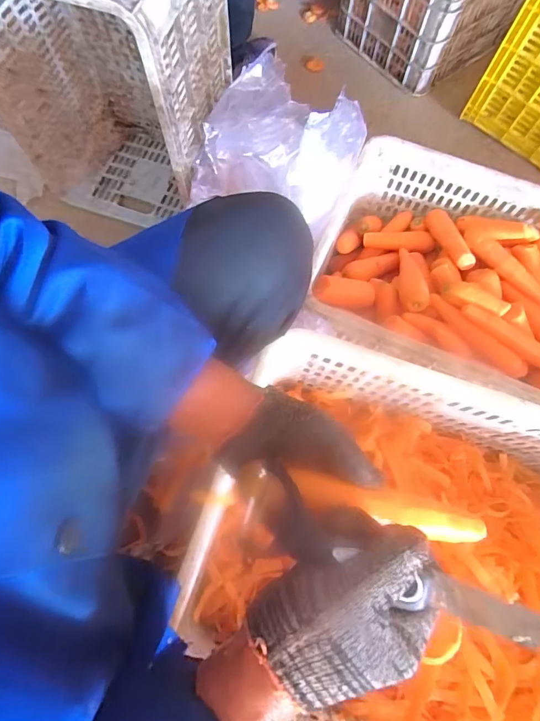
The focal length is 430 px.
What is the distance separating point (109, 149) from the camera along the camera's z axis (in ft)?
3.182

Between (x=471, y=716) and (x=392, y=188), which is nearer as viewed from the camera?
(x=471, y=716)

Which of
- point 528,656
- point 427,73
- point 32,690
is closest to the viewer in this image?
point 32,690

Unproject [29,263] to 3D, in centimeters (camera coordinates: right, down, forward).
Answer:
(-17.7, -7.4, 30.8)

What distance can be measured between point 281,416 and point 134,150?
89.3cm

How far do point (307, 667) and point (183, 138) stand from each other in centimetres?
71.9

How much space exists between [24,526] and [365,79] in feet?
4.272

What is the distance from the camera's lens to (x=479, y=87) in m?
0.942

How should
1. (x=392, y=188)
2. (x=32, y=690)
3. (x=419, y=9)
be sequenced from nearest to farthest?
1. (x=32, y=690)
2. (x=392, y=188)
3. (x=419, y=9)

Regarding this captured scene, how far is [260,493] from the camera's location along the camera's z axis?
31.8 centimetres

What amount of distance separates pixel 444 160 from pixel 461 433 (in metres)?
0.463

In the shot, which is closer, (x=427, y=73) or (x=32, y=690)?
(x=32, y=690)

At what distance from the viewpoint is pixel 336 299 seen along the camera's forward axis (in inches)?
27.72

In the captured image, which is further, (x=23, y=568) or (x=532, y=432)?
(x=532, y=432)

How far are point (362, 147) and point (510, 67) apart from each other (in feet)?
1.678

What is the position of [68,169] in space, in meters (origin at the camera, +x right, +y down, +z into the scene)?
(-0.456, -0.437, 0.921)

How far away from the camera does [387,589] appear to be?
0.851ft

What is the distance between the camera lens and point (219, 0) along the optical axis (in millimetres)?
634

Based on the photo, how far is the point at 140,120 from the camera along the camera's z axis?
97.4 cm

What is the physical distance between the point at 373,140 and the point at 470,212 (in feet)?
0.754

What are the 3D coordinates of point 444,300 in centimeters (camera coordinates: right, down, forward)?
(28.2, -10.2, 67.9)

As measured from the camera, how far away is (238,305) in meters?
0.391

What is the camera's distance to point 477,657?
561 mm
